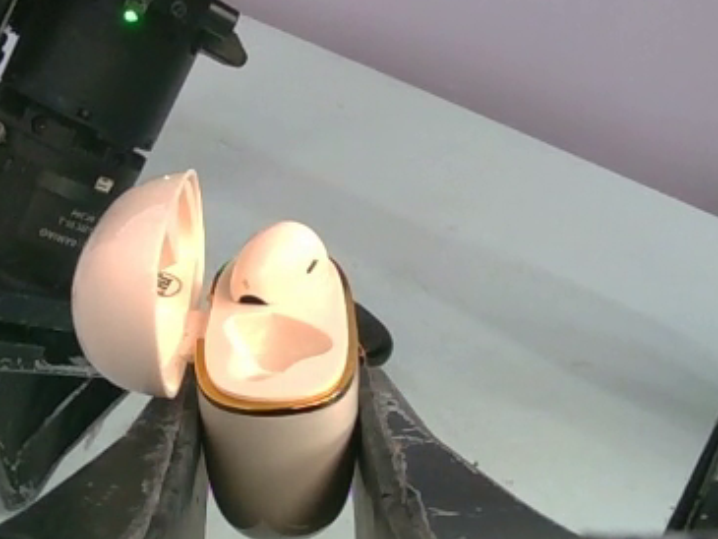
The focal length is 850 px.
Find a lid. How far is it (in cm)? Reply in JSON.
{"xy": [138, 282], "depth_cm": 11.0}
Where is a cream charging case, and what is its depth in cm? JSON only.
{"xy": [270, 355], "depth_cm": 11.6}
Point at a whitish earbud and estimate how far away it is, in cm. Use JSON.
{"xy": [276, 276], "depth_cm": 12.3}
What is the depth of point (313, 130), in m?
0.698
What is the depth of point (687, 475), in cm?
44.1
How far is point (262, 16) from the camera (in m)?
0.951
